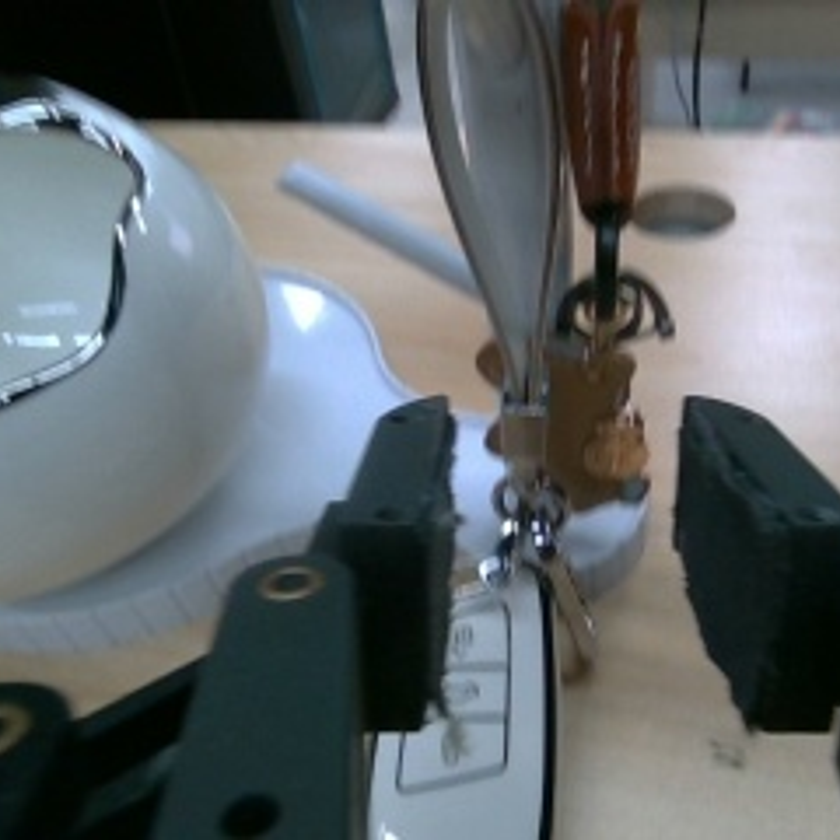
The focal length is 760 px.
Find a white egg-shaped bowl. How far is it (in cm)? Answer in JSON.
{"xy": [15, 302], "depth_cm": 23.0}
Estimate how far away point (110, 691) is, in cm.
19.6
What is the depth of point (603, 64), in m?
0.12
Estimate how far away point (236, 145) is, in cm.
44.7
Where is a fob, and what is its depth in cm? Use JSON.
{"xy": [463, 775], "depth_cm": 15.2}
